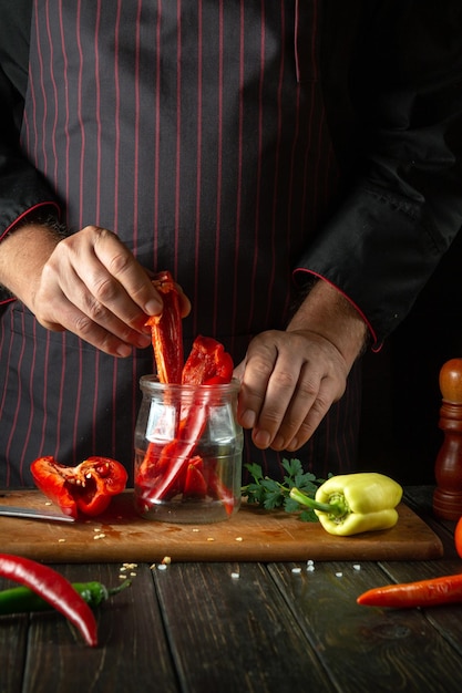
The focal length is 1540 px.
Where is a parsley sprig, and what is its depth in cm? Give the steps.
Position in the image: (280, 489)
Opposite edges: (243, 486), (315, 493)
Size in pixels = √((315 - 243)² + (493 - 486)²) = 72 px
Physical size ≈ 6.7 cm
Distance from the camera = focal length · physical size / size in pixels = 1540 · 6.7 / 72 = 143.3 cm
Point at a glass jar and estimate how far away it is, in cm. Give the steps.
Position in the image: (187, 452)
Opposite edges: (187, 385), (188, 521)
Size in pixels = √((188 - 187)² + (521 - 385)²) = 136 px
Physical size ≈ 12.1 cm
Distance from the camera = focal length · physical size / size in pixels = 1540 · 12.1 / 136 = 137.0 cm
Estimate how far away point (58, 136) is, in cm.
159.3
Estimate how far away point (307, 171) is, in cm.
161.1
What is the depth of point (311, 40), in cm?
156.7
